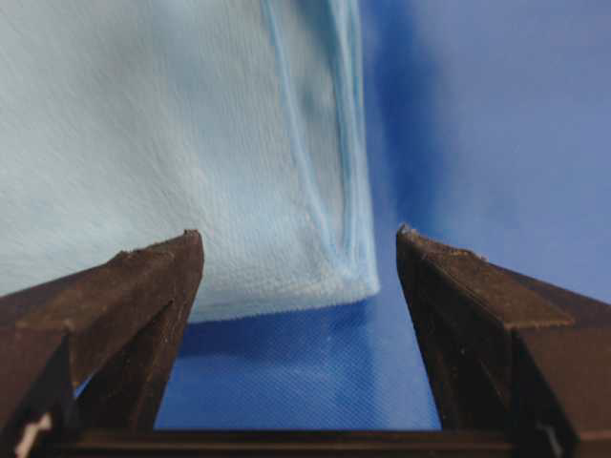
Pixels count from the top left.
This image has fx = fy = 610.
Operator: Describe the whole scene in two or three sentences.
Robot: A pale blue piece of cloth with a stitched hem lies on a darker blue surface. Two dark gripper fingers reach in from the lower left and lower right, on either side of the cloth's corner. The picture is somewhat blurry, and no other loose objects are clearly visible.
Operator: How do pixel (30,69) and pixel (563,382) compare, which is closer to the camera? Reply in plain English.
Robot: Pixel (563,382) is nearer.
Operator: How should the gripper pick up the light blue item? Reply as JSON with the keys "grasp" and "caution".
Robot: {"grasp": "Pinch the edge or corner that lies between the fingers, then lift slowly", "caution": "Avoid catching the darker blue surface underneath"}
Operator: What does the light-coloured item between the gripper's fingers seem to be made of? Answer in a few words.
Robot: Soft woven fabric
